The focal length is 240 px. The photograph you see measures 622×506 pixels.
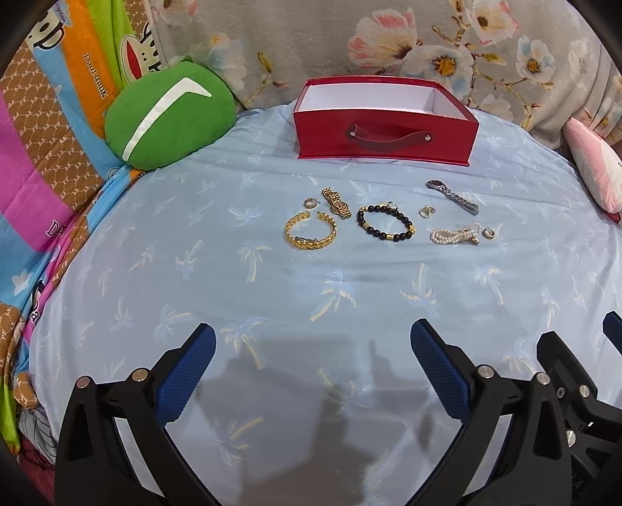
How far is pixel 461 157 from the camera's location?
353 millimetres

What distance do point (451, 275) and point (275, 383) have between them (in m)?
0.20

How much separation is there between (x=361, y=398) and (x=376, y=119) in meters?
0.37

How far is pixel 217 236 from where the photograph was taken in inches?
11.39

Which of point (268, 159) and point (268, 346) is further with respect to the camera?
point (268, 159)

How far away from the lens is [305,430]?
0.14 m

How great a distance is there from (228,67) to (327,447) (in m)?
0.76

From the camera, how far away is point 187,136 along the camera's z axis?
18.71 inches

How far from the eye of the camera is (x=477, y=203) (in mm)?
291

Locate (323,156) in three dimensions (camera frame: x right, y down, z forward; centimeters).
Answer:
(2.2, -17.3, 40.6)

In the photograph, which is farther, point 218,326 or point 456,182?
point 456,182

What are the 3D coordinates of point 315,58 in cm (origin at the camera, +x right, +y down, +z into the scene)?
(1.2, -49.4, 46.4)

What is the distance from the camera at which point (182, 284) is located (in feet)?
0.80

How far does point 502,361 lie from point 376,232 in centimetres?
19.5

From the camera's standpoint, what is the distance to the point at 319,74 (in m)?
0.51

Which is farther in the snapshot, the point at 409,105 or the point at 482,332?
the point at 409,105

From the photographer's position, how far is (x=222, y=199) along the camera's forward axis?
0.34m

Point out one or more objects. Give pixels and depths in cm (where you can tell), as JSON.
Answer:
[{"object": "green cushion", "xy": [167, 116], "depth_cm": 42.8}, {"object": "gold cuff bracelet", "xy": [310, 231]}, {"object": "palm-print sheet", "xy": [311, 280], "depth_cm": 23.4}, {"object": "open red box", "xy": [384, 138], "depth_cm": 35.6}, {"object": "pearl strand", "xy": [455, 234]}, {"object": "bed", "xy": [350, 280], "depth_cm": 23.0}]
